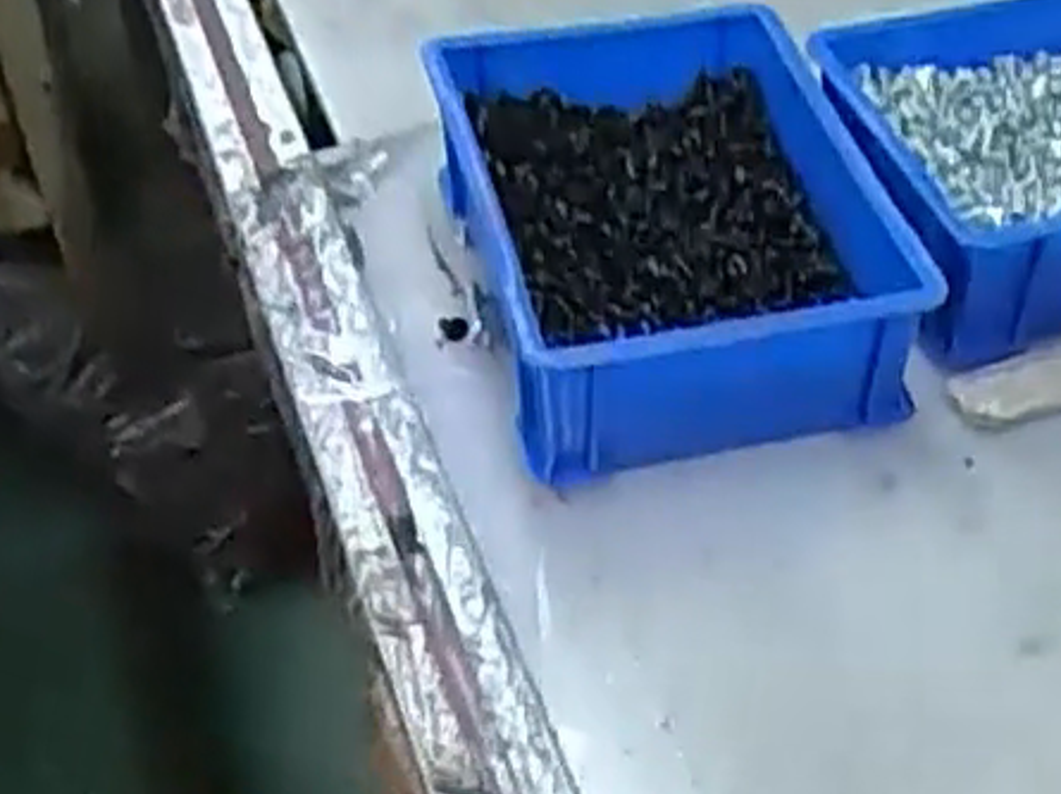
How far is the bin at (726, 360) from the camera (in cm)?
59.0
